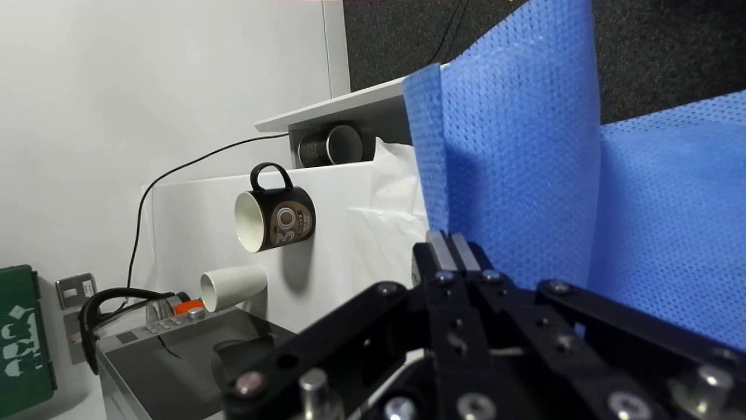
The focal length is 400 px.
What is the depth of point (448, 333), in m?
0.093
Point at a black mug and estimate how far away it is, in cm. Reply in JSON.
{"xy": [275, 212], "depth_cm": 55.6}
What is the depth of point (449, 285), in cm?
11.9
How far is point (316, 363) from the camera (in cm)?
9.1
